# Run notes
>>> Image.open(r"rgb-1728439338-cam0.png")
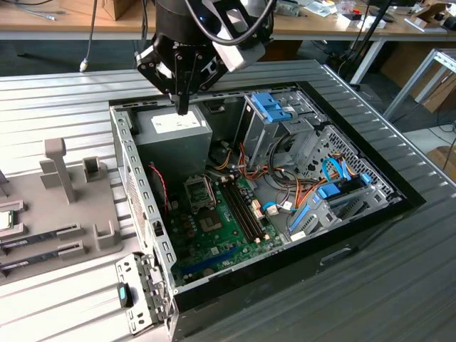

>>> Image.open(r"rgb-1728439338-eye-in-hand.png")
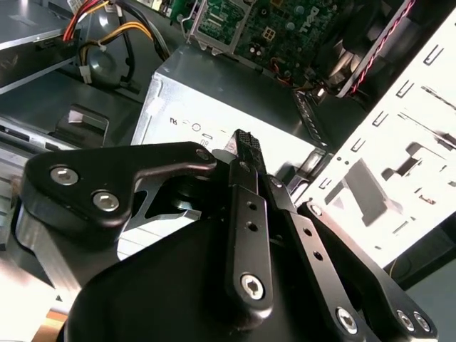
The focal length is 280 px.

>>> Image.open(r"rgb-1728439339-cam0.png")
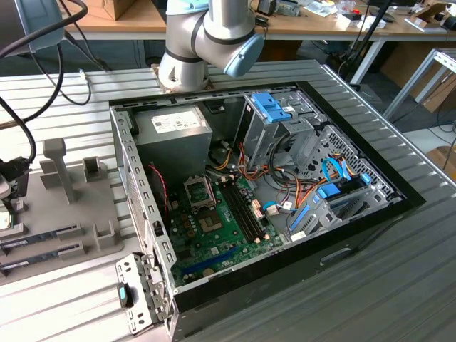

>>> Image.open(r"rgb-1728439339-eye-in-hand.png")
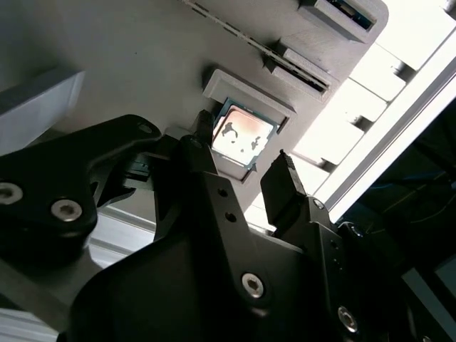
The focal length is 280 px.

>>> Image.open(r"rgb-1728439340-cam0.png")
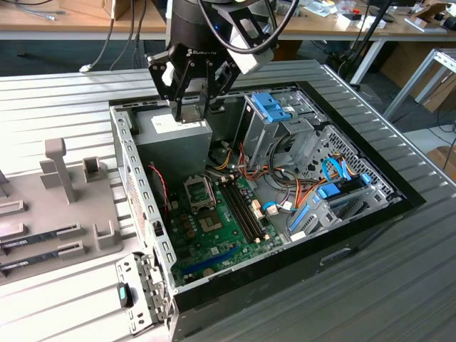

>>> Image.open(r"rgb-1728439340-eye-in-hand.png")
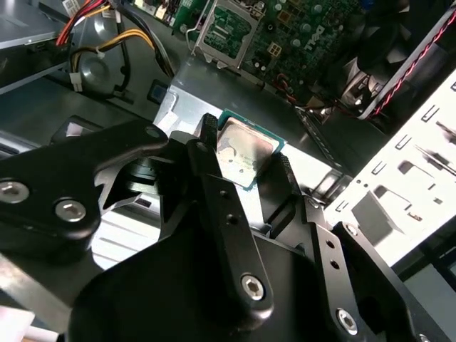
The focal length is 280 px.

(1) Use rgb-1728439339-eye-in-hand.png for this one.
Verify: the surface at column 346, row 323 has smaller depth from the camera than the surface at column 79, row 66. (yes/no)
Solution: yes
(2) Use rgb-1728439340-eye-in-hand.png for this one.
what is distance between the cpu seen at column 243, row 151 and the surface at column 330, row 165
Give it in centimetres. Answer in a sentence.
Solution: The cpu seen at column 243, row 151 and the surface at column 330, row 165 are 9.5 centimetres apart.
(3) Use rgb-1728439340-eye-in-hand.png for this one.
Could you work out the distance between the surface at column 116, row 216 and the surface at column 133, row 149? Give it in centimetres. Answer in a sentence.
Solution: The Euclidean distance from the surface at column 116, row 216 to the surface at column 133, row 149 measures 12.9 centimetres.
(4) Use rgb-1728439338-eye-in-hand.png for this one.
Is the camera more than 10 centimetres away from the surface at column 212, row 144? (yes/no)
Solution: yes
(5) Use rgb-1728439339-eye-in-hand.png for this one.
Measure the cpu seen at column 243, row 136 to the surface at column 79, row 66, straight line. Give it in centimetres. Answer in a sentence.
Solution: The straight-line distance between the cpu seen at column 243, row 136 and the surface at column 79, row 66 is 10.7 centimetres.
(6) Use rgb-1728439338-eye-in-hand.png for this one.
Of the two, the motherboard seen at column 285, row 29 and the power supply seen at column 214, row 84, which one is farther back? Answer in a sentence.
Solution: Of the two, the motherboard seen at column 285, row 29 and the power supply seen at column 214, row 84, the farther is the motherboard.
